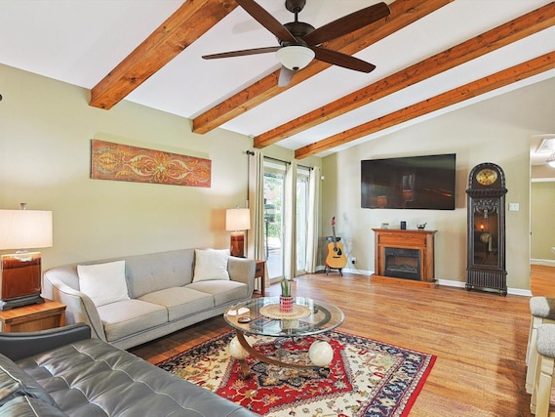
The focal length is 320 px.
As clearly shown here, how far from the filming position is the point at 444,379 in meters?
2.59

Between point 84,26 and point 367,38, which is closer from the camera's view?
point 84,26

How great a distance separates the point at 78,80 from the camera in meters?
3.14

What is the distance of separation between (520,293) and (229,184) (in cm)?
496

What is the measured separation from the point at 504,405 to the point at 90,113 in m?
4.37

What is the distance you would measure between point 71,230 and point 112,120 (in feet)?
4.07

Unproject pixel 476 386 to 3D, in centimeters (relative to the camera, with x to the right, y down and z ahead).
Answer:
(155, 138, 249)

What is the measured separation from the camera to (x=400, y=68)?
3954 millimetres

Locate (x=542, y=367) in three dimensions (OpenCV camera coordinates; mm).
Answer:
(1526, 913, 1838)

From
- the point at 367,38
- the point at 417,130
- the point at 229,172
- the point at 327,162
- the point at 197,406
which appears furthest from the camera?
the point at 327,162

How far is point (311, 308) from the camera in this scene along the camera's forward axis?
9.56 feet

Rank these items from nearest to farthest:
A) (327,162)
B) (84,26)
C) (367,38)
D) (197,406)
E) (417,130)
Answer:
(197,406)
(84,26)
(367,38)
(417,130)
(327,162)

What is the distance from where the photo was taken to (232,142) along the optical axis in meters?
5.01

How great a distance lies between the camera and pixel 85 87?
3260 mm

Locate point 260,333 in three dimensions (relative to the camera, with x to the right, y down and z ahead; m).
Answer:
(-0.12, 0.92, 2.37)

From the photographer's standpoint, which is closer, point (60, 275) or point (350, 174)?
point (60, 275)

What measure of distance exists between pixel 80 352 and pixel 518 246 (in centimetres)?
611

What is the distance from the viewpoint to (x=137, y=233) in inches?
147

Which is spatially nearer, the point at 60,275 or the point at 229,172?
the point at 60,275

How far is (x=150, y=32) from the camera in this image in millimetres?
2655

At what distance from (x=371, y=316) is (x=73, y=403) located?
10.9ft

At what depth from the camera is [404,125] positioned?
620 centimetres

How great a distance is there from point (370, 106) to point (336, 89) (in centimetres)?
98
